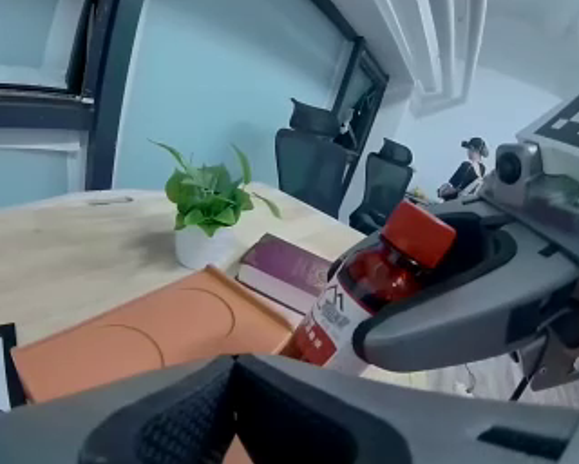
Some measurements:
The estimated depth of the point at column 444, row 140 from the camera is 325.2 centimeters.
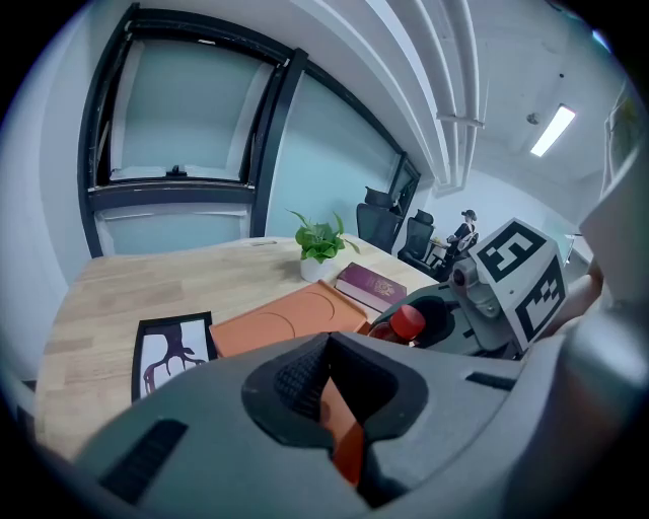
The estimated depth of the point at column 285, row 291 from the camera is 39.9 centimeters.
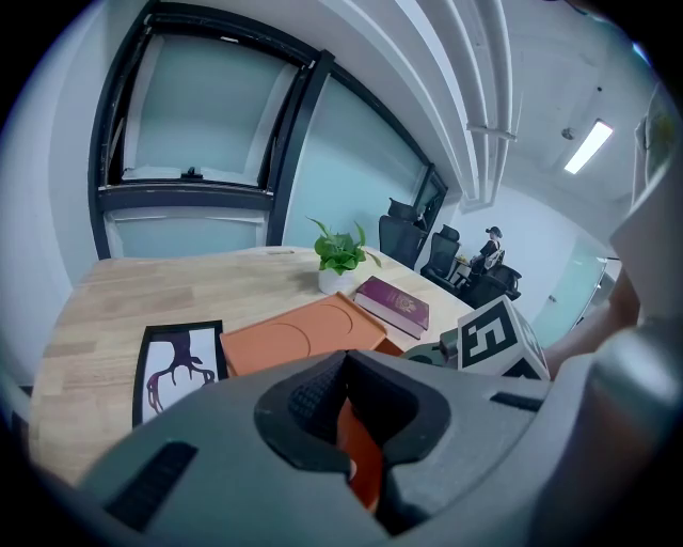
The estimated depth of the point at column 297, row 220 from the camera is 103.2 centimeters.
